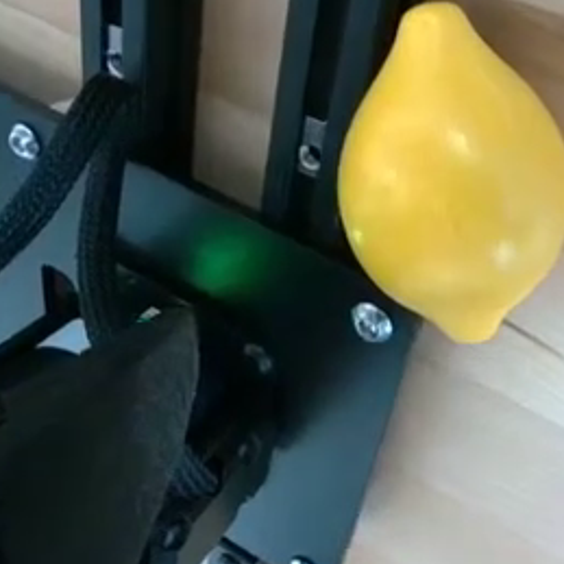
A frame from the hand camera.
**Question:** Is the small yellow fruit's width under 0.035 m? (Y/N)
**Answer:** N.

